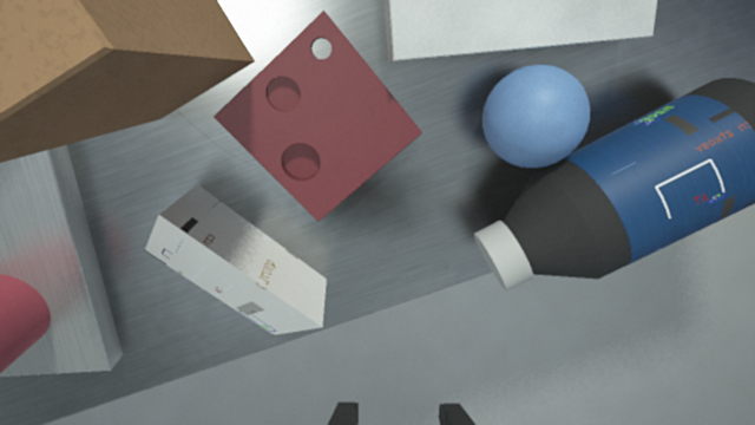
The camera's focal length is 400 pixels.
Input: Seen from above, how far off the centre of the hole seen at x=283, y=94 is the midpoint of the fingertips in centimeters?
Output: about 10.9 cm
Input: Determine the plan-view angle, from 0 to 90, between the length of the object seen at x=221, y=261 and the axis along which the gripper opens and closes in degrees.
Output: about 41°
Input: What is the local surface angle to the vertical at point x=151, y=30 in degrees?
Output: about 0°
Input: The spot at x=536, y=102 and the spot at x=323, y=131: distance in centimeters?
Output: about 8.9 cm
